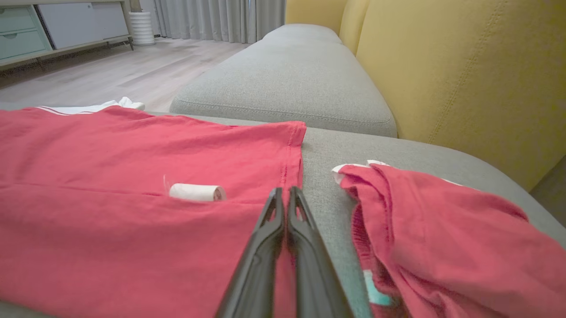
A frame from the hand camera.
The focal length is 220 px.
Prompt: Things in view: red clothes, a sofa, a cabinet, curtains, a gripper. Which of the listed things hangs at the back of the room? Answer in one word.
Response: Curtains

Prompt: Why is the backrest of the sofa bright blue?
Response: The sofa's backrest is yellow, not blue.

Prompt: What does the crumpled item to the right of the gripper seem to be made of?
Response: Soft fabric

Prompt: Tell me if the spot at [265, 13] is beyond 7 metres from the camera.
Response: no

